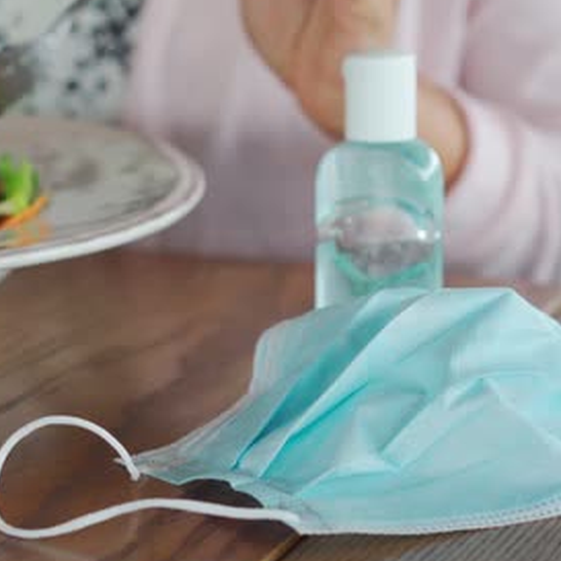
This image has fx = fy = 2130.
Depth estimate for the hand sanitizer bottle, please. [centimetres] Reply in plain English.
Looking through the camera, the hand sanitizer bottle is about 69.0 cm away.
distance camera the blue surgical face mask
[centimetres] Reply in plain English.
The camera is separated from the blue surgical face mask by 60.2 cm.
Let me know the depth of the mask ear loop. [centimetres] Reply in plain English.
The range from the camera to the mask ear loop is 58.9 cm.
